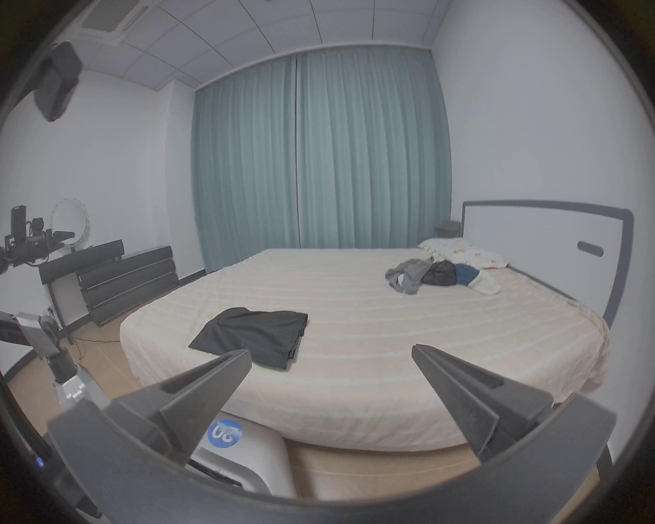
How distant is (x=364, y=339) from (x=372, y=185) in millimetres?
1646

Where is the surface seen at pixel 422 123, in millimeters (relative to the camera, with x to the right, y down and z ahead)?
(1013, -1484, 1443)

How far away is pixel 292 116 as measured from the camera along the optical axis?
1604mm

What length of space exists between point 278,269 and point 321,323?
0.641 metres

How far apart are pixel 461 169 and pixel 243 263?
2169 millimetres

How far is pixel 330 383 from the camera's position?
328 millimetres

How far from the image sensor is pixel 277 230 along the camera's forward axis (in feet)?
6.497

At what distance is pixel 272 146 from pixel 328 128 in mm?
651

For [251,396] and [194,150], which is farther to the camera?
[194,150]

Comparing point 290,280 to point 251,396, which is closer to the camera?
point 251,396

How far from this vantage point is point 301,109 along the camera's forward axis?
1.565 meters

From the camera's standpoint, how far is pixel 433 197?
1672 mm

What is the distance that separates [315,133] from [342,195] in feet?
2.443

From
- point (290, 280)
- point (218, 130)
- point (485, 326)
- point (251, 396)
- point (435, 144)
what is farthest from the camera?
point (218, 130)

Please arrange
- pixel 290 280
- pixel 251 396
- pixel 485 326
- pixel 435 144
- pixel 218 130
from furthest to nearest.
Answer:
1. pixel 218 130
2. pixel 435 144
3. pixel 290 280
4. pixel 485 326
5. pixel 251 396

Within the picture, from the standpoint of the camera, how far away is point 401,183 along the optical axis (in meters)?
1.661

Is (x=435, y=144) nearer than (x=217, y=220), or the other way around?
(x=435, y=144)

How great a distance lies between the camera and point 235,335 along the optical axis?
46.1 centimetres

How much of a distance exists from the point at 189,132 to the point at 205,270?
2042 millimetres

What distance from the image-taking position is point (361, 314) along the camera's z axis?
58.4cm

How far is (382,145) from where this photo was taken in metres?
1.575

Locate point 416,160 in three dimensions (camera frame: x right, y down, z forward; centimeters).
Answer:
(92.8, -106.8, 157.3)

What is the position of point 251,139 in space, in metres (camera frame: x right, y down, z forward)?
(-0.896, -1.454, 1.740)
